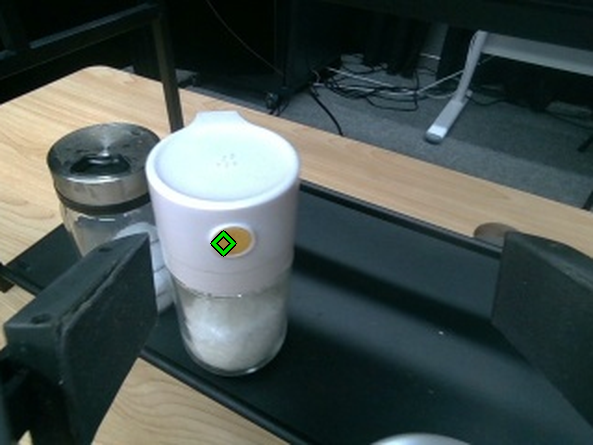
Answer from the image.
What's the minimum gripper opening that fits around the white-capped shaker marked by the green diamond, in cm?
It measures about 5 cm.
